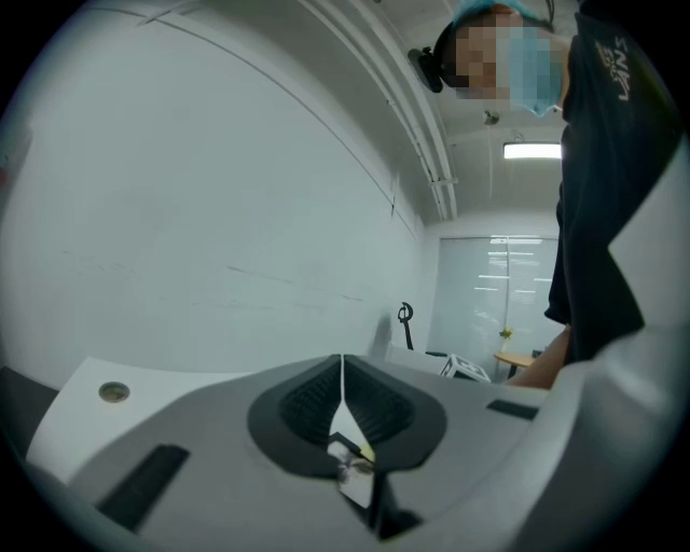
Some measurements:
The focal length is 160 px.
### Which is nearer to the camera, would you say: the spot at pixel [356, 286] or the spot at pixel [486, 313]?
the spot at pixel [356, 286]

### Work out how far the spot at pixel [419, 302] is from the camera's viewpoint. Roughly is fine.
2.3 m

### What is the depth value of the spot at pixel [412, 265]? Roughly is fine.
2.1 m

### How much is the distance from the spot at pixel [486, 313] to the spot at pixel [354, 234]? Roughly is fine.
2.1 m

